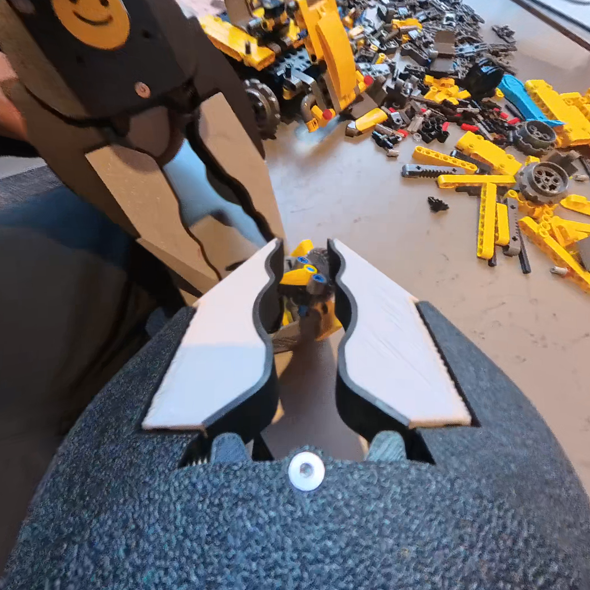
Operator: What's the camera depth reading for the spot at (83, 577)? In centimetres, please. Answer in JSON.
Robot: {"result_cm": 4.5}
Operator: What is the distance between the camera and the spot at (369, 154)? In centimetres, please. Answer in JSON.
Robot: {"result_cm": 25.8}
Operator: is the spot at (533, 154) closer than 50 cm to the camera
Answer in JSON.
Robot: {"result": true}
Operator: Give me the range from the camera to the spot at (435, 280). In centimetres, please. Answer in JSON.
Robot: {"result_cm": 21.6}
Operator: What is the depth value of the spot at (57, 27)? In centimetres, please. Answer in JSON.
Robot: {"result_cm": 11.7}
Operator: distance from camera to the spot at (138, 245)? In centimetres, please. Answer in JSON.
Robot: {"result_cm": 36.7}
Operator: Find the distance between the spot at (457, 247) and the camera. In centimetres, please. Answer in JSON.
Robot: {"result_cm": 22.8}
